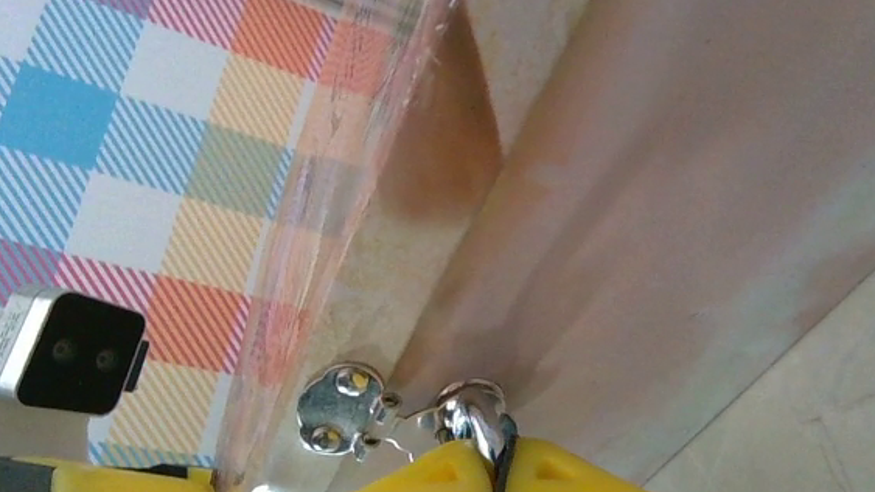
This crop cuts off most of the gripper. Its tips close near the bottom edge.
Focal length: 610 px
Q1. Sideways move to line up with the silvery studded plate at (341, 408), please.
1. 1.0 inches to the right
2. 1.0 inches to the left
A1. 2

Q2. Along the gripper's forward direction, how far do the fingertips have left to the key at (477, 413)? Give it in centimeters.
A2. 0.6 centimeters

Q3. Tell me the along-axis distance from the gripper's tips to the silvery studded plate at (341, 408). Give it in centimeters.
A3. 0.9 centimeters

